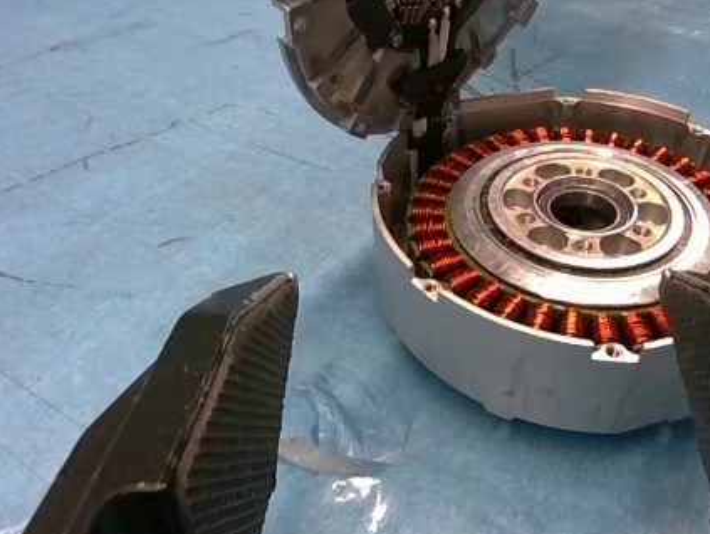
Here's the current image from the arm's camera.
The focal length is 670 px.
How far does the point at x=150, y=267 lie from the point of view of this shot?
Around 169 millimetres.
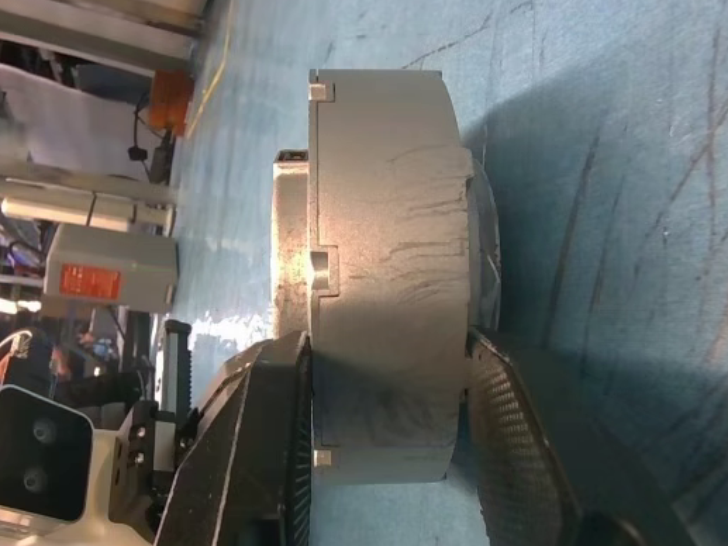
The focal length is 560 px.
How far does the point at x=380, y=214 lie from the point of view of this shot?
Around 92 millimetres.
